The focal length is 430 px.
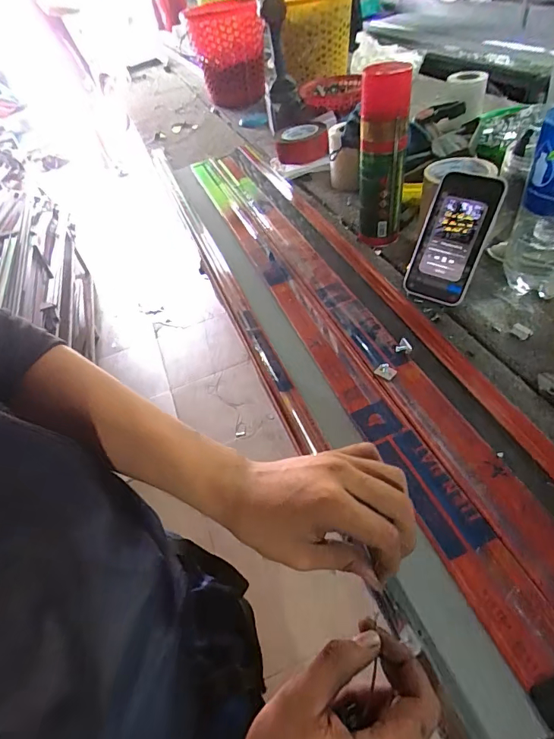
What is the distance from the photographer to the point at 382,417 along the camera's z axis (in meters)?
0.442

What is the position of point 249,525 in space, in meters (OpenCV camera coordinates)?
(-0.021, 0.117, 0.321)

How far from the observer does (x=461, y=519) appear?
0.357 meters

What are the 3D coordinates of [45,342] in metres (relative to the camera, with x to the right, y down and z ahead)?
(-0.193, -0.022, 0.355)

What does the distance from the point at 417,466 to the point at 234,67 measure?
1.293 meters

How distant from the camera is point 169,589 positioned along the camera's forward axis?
0.337 metres

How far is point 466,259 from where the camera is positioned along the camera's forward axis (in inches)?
21.81

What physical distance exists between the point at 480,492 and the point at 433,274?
31.3 cm

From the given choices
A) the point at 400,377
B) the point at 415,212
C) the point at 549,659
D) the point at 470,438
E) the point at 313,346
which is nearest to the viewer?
the point at 549,659

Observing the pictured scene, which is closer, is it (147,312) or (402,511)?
(402,511)

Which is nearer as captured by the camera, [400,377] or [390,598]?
[390,598]

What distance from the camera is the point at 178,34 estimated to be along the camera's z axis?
2.018m

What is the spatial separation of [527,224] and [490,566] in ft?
1.372

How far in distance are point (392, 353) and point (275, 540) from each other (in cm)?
27.0

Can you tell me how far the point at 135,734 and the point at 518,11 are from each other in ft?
9.101

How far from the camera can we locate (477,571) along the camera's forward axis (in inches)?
12.97

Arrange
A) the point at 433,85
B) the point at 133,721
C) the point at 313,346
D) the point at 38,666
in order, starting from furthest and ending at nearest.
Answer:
the point at 433,85 → the point at 313,346 → the point at 133,721 → the point at 38,666

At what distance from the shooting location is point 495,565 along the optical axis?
33.0 centimetres

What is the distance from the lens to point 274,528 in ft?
1.025

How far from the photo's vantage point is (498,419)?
42.1 centimetres

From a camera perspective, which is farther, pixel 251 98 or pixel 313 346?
pixel 251 98

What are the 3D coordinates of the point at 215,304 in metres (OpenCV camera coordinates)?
(-0.333, -0.354, 2.332)

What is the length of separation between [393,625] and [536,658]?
93mm
